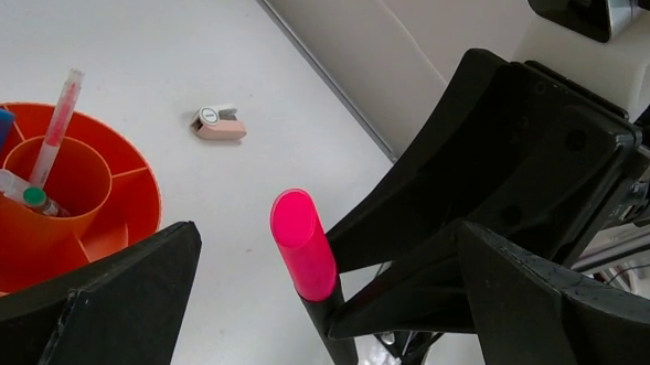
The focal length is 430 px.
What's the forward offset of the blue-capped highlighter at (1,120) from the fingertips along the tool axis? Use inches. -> 5 in
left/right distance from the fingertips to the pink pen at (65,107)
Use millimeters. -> Left 170 mm
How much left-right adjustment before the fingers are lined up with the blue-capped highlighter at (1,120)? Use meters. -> Left 0.22 m
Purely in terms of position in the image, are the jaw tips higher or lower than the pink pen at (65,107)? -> Lower
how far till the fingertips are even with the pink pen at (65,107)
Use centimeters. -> 13 cm
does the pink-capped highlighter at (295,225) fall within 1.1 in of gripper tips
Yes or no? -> Yes
